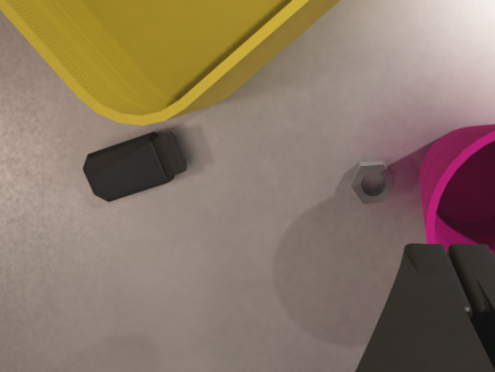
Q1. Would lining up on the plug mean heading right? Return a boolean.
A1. false

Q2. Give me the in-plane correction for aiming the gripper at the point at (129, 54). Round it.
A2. Correction is 12 cm left and 2 cm up.

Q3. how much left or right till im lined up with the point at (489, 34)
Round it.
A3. That's 5 cm right.

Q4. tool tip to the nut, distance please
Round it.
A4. 13 cm away.

